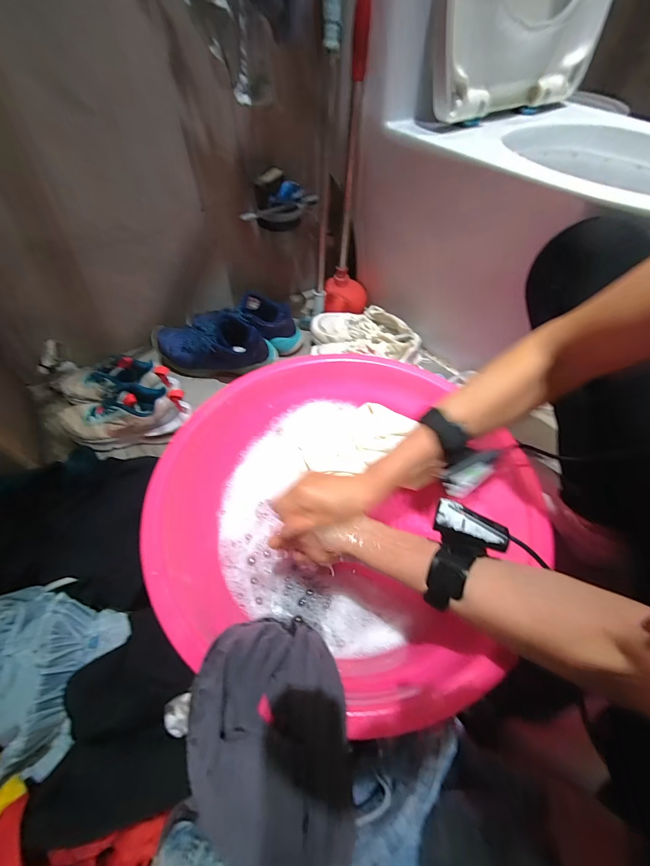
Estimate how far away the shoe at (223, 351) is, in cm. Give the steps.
Edge pixels: (162, 364), (272, 346)
Actual span across the line of sight ≈ 25.2 cm
Span in the image = √((272 − 162)² + (364 − 346)²) = 111 px
Focal length ≈ 340 px
Depth = focal length × actual span / span in the image = 340 × 25.2 / 111 = 77.2 cm
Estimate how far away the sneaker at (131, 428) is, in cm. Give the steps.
Edge pixels: (59, 424), (191, 412)
Actual span across the line of sight ≈ 26.0 cm
Span in the image = √((191 − 59)² + (424 − 412)²) = 133 px
Depth = focal length × actual span / span in the image = 340 × 26.0 / 133 = 66.5 cm
